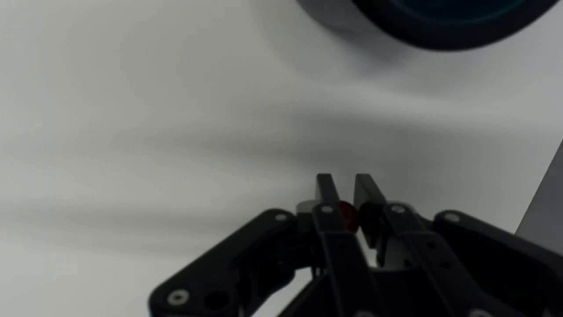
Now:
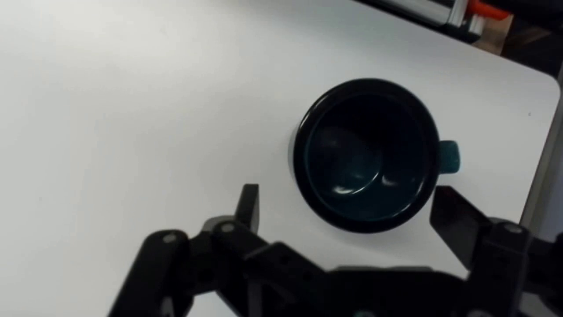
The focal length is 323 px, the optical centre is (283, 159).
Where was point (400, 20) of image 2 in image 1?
out of view
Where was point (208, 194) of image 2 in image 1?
[143, 16]
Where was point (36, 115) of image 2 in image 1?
out of view
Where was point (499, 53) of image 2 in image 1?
out of view
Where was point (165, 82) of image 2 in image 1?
out of view
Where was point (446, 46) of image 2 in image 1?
out of view
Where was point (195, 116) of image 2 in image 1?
out of view
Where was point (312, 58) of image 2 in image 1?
out of view
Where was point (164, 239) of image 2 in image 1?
on the gripper
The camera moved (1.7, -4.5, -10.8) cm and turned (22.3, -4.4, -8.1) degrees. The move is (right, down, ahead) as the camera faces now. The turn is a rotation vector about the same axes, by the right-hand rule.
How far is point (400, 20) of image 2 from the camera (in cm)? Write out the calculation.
Match in image 1: out of view, so can't triangulate
Estimated depth ~ 30.5 cm
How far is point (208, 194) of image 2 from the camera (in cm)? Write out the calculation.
Match in image 1: (143, 16)
Lens distortion: small
Without the rotation = (143, 16) rotated by (-22.3, 4.4, 8.1) degrees = (194, 138)
Shift in y = 138 - 194 = -56 px
Pixels from centre = 138 - 159 = -21 px
Depth = (focal length * move down - pixels from centre * move ahead) / shift = (323 * (-4.5) - (-21) * (-10.8)) / (-56) = (-1453.5 - 226.8) / (-56) = -1680.3 / (-56) = 30.0 cm
